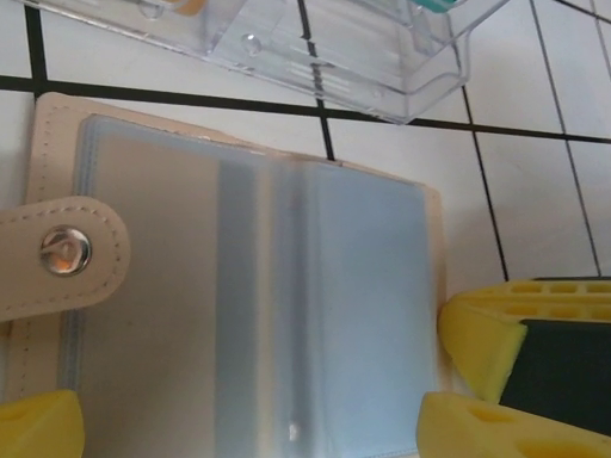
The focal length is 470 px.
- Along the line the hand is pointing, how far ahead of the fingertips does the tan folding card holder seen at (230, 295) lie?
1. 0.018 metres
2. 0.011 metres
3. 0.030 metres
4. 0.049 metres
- 4
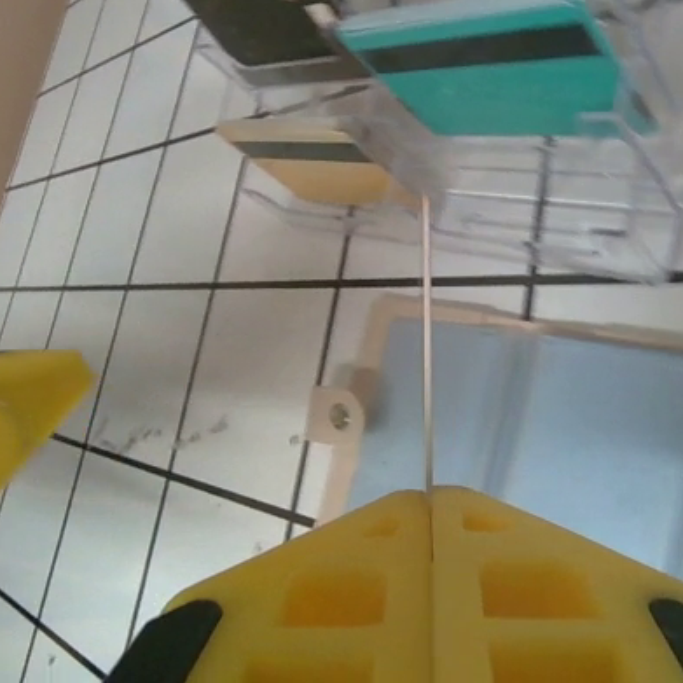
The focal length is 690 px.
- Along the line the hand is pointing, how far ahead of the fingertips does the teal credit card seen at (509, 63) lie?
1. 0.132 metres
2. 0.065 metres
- 1
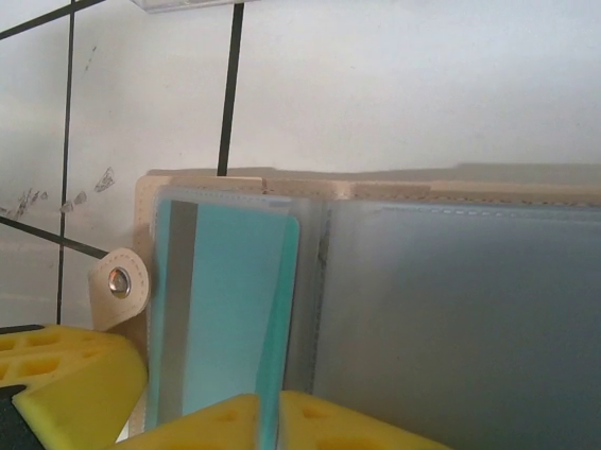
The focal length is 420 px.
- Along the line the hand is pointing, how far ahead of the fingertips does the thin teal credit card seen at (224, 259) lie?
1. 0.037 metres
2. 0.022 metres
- 1
